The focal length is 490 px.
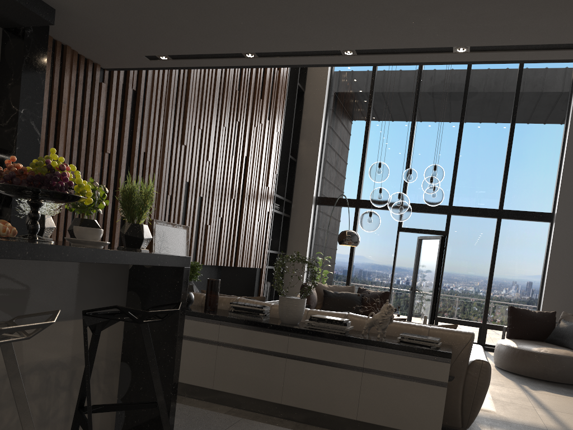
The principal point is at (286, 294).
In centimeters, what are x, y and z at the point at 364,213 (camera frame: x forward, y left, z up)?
(543, -86, 90)

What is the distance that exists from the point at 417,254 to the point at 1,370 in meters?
8.98

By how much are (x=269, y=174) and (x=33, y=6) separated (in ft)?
16.7

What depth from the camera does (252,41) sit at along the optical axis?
3364 millimetres

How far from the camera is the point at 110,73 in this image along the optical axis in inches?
170

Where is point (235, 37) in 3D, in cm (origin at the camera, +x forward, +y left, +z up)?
(333, 35, 175)

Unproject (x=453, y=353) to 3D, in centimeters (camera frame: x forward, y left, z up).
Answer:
(365, -124, -44)

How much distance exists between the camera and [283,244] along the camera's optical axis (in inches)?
386

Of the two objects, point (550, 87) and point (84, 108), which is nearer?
point (84, 108)

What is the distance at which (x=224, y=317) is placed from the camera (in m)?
3.81

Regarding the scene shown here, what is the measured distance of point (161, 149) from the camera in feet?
16.9

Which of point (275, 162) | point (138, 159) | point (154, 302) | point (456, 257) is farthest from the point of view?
point (456, 257)

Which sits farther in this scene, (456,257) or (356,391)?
(456,257)

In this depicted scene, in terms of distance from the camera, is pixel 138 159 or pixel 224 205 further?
pixel 224 205

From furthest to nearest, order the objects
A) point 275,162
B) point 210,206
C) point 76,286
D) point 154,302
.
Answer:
point 275,162
point 210,206
point 154,302
point 76,286

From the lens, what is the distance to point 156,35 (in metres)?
3.44

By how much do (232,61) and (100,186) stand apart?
2058 millimetres

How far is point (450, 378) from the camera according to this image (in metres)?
3.68

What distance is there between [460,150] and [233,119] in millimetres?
4584

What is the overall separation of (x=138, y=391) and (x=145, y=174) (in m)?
3.17

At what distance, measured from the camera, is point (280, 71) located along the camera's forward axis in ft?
25.7

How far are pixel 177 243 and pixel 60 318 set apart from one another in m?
3.73

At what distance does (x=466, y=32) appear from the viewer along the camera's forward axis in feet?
9.54
